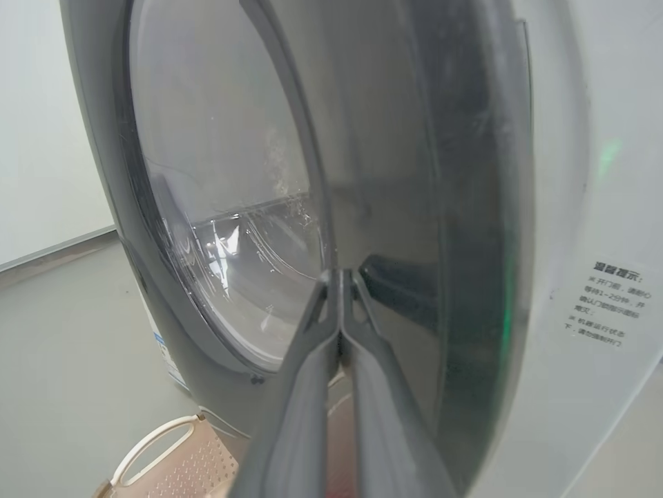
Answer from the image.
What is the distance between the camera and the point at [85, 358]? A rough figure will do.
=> 66 cm.
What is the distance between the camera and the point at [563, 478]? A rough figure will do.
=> 21 cm.
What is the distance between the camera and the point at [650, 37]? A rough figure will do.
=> 12 cm.
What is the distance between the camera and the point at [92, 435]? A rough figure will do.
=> 53 cm.
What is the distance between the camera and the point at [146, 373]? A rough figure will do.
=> 65 cm.
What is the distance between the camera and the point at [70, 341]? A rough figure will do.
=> 70 cm.
